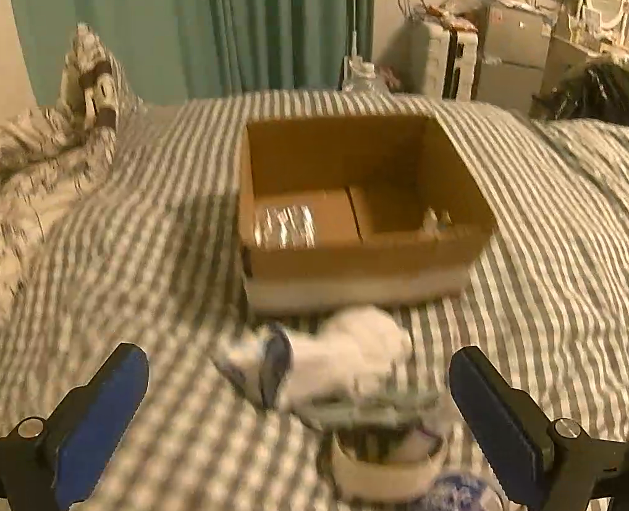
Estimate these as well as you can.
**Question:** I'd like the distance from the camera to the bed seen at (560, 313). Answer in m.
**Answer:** About 0.334 m.

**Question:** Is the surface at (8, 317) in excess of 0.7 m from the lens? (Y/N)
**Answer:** N

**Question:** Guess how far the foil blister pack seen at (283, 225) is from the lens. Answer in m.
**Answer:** Close to 0.424 m.

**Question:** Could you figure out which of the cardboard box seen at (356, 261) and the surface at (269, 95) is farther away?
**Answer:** The surface at (269, 95) sits farther back.

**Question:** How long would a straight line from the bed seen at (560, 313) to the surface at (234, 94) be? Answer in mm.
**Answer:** Straight line: 2294 mm.

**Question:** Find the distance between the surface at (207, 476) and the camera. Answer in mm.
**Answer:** The surface at (207, 476) sits about 190 mm away.

